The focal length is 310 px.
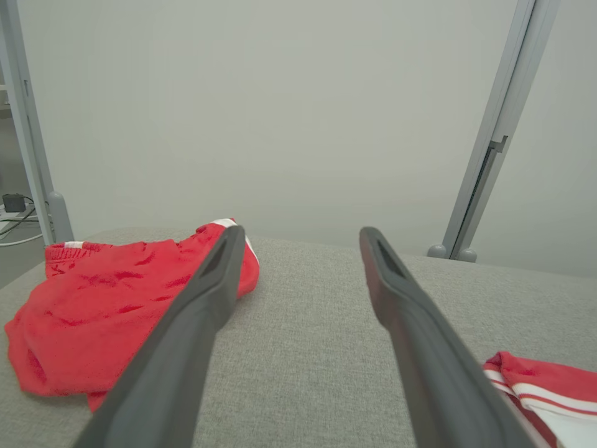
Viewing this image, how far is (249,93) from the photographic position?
612mm

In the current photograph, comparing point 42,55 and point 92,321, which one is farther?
point 42,55

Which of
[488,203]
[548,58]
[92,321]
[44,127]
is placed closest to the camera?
[92,321]

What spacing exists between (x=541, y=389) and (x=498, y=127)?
53.1 centimetres

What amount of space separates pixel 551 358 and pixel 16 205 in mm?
1523

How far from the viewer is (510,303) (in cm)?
31.8

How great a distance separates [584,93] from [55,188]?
1.193 m

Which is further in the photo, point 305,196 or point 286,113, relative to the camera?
point 305,196

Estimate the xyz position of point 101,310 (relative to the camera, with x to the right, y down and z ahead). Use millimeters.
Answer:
(-142, 63, 225)

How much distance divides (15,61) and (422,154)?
0.917m

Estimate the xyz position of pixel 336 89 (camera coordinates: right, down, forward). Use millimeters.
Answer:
(75, -263, 585)

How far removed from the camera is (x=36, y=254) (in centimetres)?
95.6

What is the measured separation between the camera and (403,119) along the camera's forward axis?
591 millimetres

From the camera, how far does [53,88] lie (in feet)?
2.183

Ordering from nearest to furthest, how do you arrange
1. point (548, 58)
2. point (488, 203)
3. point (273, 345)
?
point (273, 345), point (548, 58), point (488, 203)

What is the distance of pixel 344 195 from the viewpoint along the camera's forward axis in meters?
0.676

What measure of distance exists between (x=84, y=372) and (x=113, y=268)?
3.46 inches

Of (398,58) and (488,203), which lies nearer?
(398,58)

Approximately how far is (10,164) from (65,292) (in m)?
1.939

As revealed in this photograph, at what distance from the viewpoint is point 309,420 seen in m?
0.199

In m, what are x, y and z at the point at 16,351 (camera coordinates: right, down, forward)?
(-0.199, 0.090, 0.216)

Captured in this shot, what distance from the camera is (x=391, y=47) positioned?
0.540m

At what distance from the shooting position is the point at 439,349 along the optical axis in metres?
0.062
